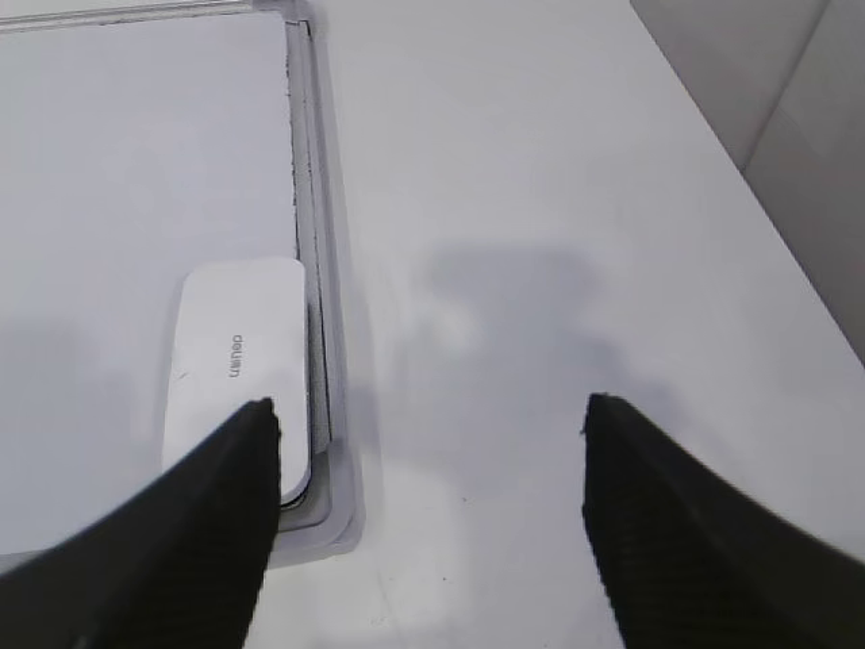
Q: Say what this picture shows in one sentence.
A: A white rounded rectangular object marked "deli" rests at the corner of a whiteboard-like panel with a grey frame, on a pale surface, with two dark gripper fingers in the foreground.
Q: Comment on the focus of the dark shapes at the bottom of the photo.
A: Blurry and out of focus.
Q: how far do I still have to push forward to be even with the eraser at (x=237, y=367)
I need it in mm. Reply in plain English.
A: 162 mm more.
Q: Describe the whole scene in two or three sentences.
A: A white panel with a grey frame lies on a pale, slightly shiny surface, and a white rounded rectangular object sits at its lower right corner. Two dark, blurry gripper fingers reach in from the bottom. A plain grey area fills the upper right.
Q: Is the eraser at (x=237, y=367) on the gripper's line, within 50 mm? True or false?
A: false
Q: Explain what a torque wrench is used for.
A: It tightens a bolt or nut to a specific torque.
